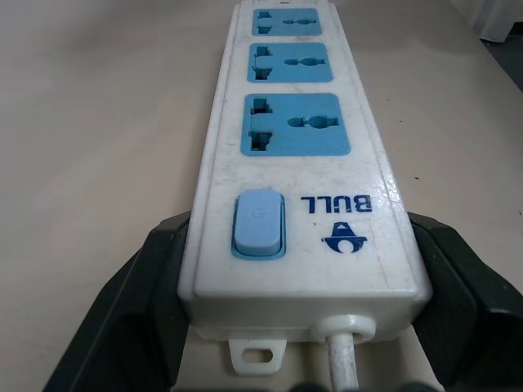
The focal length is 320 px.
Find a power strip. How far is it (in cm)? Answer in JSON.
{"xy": [302, 253], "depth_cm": 7.4}
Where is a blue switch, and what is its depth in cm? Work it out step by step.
Location: (258, 224)
Opposite edges: (235, 221), (282, 224)
Span in pixels = sqrt((282 - 235)^2 + (224 - 221)^2) = 47 px
True span: about 1.1 cm
Depth = focal length * true span / span in pixels = 320 * 1.1 / 47 = 7.5 cm
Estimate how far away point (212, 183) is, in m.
0.089
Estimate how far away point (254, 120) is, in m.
0.105
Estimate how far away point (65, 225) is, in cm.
12.0
